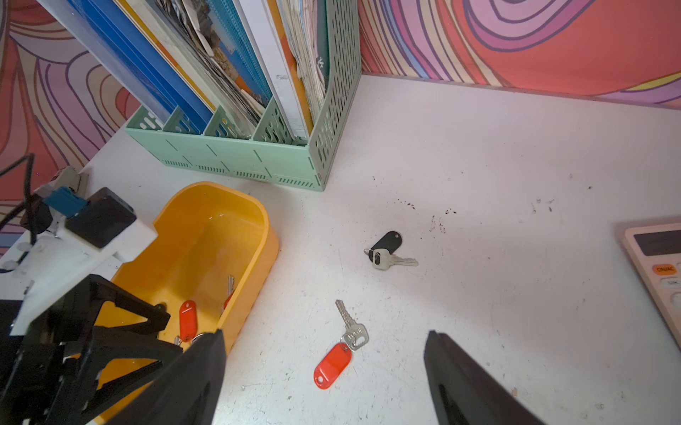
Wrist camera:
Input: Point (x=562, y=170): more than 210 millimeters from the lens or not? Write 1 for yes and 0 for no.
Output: 1
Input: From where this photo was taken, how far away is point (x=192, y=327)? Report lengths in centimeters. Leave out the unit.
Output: 30.4
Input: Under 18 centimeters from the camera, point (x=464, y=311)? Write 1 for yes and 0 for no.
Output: 0
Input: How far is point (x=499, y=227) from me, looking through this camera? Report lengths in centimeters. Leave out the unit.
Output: 29.2
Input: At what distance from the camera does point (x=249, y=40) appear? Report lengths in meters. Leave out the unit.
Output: 0.281
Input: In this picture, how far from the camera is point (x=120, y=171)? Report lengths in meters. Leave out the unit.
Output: 0.483
